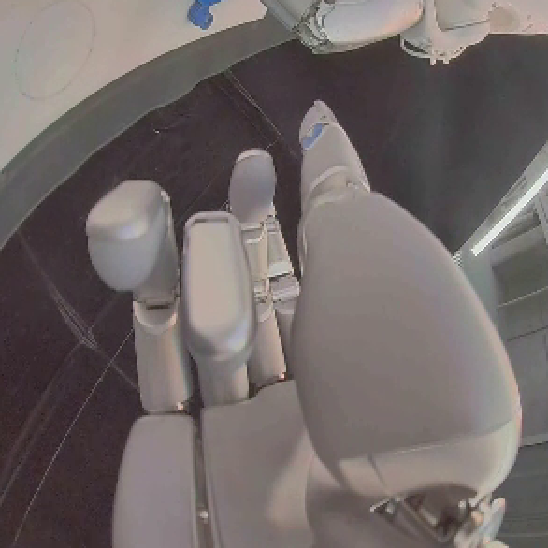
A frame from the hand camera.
- What distance is the spot at (x=279, y=109) from the camera at? Reply in plain English.
- I'd estimate 34.5 inches.
- Which one is deeper in the image, the spot at (x=152, y=8) or the spot at (x=182, y=199)? Reply in plain English.
- The spot at (x=182, y=199) lies farther out.
- I need to know which of the spot at (x=129, y=378) and the spot at (x=418, y=161) is farther from the camera. Reply in plain English.
- I'd go with the spot at (x=418, y=161).
- Checking: how far is the spot at (x=434, y=214) from my camera right now? Reply in plain English.
- Roughly 39.1 inches.
